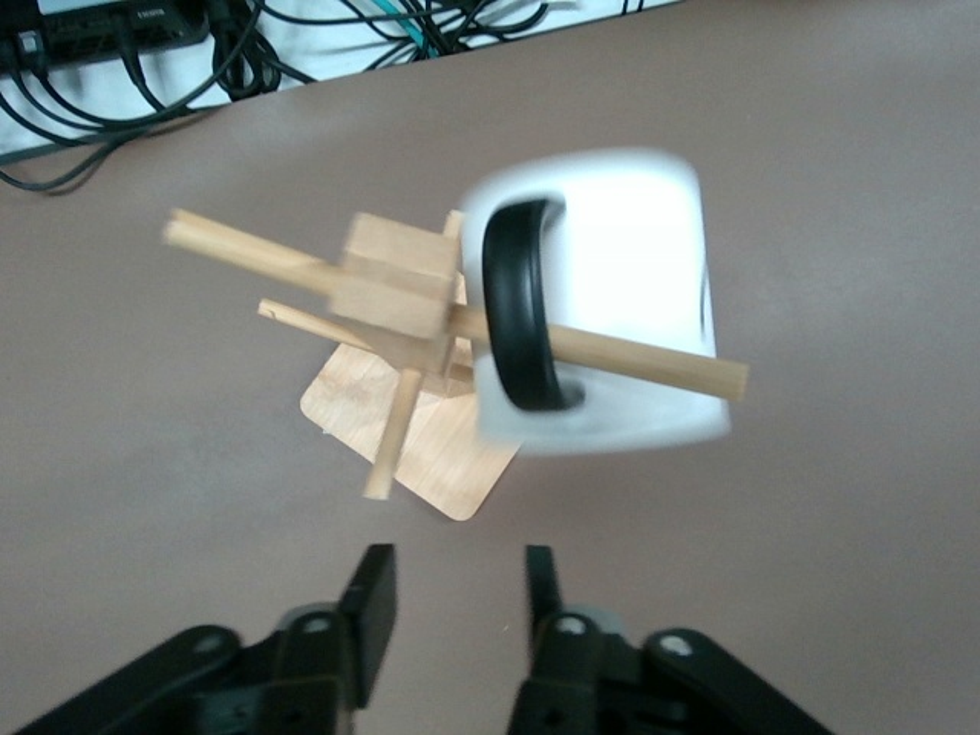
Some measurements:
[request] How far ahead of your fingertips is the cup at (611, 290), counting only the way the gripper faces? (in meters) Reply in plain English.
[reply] To be level with the cup at (611, 290), the gripper must still advance 0.014 meters.
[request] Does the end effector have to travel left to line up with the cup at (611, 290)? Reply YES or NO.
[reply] NO
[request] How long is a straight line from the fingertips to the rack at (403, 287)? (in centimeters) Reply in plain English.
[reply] The Euclidean distance from the gripper fingertips to the rack at (403, 287) is 8.7 centimeters.
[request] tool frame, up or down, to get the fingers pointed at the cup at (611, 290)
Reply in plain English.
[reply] In the gripper's own frame, the vertical direction toward the cup at (611, 290) is up.
